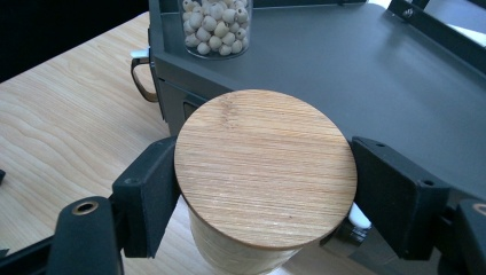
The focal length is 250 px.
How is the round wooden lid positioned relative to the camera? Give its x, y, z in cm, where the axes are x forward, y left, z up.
(8.5, -0.8, -1.1)

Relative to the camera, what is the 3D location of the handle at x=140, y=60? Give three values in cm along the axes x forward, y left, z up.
(25.3, 10.4, 7.8)

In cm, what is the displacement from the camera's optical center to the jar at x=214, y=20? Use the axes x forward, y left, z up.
(19.9, 2.2, 9.4)

